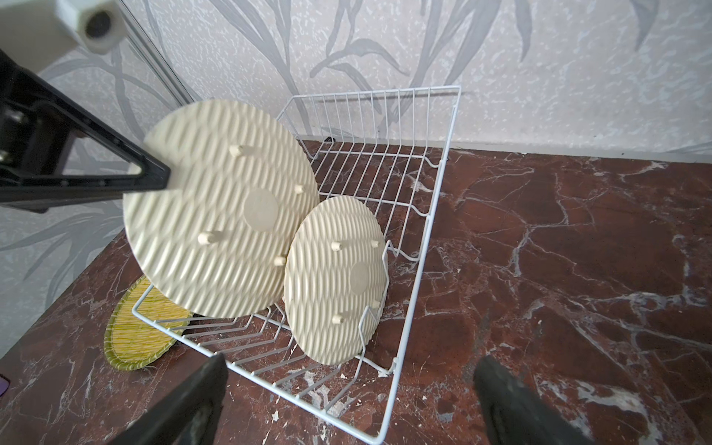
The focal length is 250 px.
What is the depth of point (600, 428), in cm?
23.9
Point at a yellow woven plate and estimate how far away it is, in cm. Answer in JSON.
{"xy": [134, 343], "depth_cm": 41.2}
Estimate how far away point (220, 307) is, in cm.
20.3
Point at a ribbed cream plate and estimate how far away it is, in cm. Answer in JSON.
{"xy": [211, 230], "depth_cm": 19.2}
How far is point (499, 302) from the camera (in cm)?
32.1
